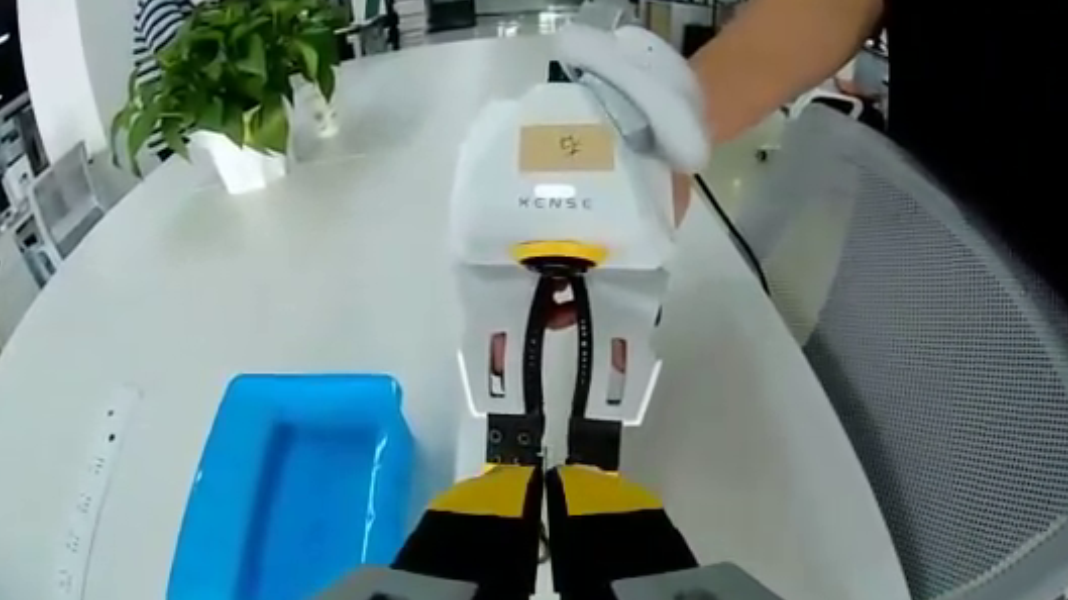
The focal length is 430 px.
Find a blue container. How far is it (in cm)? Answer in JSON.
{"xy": [301, 485], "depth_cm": 20.9}
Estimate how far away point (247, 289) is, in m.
0.36
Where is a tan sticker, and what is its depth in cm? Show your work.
Position in the image: (548, 146)
Endpoints: (519, 147), (612, 147)
Apparent span = 612 − 519 = 93 px
Actual span ≈ 2.5 cm
Distance = focal length × actual span ÷ apparent span = 430 × 2.5 ÷ 93 = 11.6 cm
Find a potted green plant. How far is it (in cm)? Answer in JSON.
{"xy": [247, 69], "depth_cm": 36.8}
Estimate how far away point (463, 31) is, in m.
5.21
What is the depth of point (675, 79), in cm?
10.7
